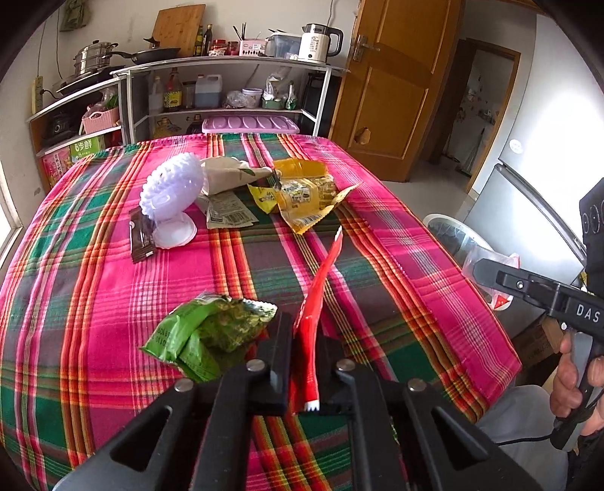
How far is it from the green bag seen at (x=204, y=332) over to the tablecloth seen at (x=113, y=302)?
About 98 millimetres, straight-line.
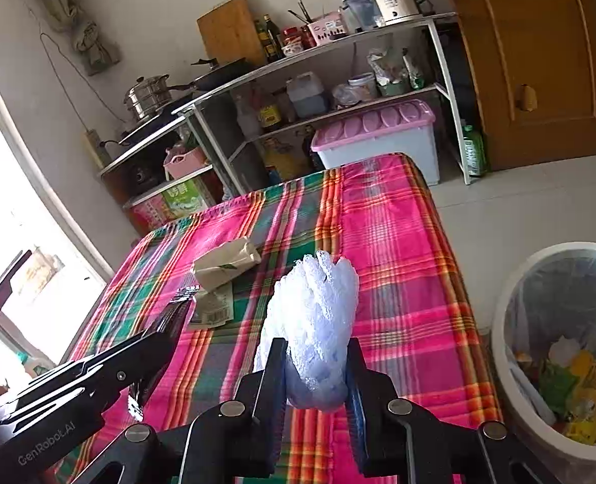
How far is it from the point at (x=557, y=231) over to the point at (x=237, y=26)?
About 1659 millimetres, straight-line.
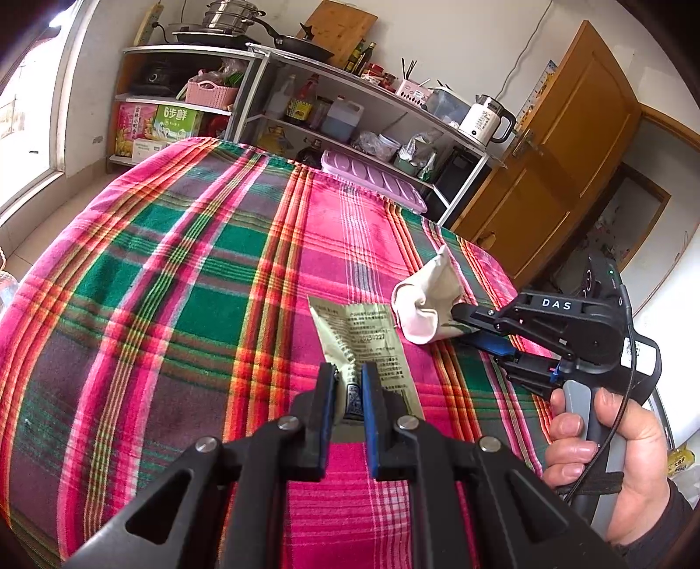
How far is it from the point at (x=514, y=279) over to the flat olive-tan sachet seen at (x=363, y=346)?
About 1812 millimetres, straight-line.
